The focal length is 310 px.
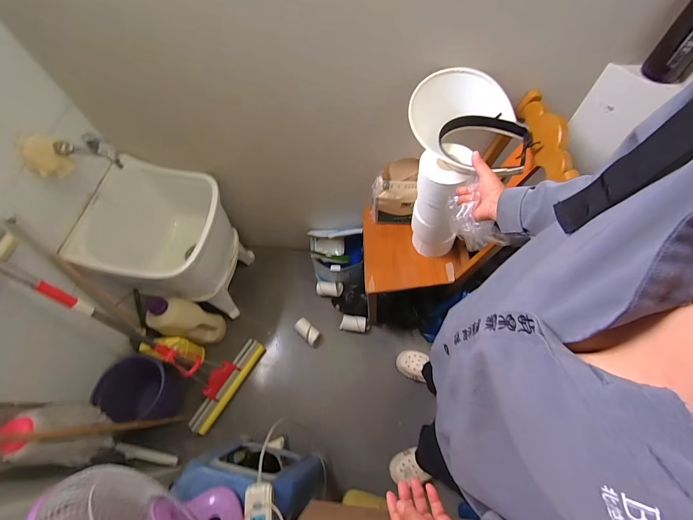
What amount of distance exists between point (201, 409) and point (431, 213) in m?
1.10

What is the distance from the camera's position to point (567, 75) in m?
0.72

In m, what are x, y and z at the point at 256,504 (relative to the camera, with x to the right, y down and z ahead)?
(-0.200, 0.543, 0.698)

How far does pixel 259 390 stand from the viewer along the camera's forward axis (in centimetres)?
128.1

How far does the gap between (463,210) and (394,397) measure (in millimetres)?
956

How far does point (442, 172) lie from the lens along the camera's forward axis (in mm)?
757

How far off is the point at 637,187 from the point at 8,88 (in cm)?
119.0

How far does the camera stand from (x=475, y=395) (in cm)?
34.5

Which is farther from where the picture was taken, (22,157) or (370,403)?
(370,403)

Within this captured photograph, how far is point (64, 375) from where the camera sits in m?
0.96

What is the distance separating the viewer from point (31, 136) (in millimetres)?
782

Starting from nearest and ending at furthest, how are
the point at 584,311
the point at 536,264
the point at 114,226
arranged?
1. the point at 584,311
2. the point at 536,264
3. the point at 114,226

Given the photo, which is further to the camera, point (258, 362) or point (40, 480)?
point (258, 362)

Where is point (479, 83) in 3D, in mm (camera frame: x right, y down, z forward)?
(302, -398, 711)

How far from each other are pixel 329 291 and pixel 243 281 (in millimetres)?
445

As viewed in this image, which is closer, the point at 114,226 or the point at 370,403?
the point at 114,226

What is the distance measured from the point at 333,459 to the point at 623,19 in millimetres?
1463

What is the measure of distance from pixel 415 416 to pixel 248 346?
74.0cm

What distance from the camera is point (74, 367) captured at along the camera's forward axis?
98.6 cm

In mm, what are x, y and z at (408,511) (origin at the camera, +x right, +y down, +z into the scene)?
(79, 320, 400)

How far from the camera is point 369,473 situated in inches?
46.83

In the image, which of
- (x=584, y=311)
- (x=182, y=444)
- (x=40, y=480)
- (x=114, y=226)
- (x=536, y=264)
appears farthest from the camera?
(x=182, y=444)

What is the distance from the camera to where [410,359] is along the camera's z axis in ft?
4.08
